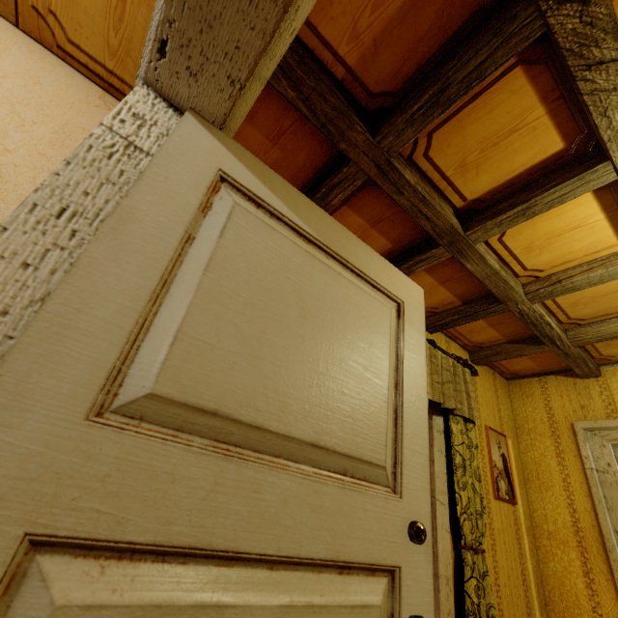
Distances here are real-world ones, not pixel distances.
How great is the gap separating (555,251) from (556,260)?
0.10 m

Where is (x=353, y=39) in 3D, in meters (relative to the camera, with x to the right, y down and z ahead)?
(0.19, -1.15, 1.32)

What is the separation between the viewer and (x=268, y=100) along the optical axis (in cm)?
159

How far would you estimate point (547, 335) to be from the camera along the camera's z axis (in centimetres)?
270

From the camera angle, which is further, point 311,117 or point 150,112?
point 311,117

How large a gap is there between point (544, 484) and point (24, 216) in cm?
431

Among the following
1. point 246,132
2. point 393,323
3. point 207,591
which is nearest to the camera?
point 207,591

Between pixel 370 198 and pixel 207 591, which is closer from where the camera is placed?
pixel 207 591

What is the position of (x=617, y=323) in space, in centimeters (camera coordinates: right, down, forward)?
(251, 12, 252)

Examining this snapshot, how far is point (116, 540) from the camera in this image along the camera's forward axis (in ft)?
1.59

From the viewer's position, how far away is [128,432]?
542 mm

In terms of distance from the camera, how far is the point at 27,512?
0.44 m

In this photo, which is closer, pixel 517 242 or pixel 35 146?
pixel 35 146

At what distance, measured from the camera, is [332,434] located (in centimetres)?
81

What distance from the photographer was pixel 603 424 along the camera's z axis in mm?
2934

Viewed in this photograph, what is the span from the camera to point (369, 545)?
2.54ft

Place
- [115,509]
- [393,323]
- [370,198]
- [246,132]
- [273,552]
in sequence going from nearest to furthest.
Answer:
[115,509] → [273,552] → [393,323] → [246,132] → [370,198]

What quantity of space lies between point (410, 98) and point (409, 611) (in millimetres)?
1845

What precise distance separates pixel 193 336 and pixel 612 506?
390cm

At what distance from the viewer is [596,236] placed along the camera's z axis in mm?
1929

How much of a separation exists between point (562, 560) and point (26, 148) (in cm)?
482

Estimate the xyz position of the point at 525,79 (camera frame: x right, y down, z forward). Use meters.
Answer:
(0.94, -0.99, 1.34)

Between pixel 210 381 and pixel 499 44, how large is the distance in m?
1.58
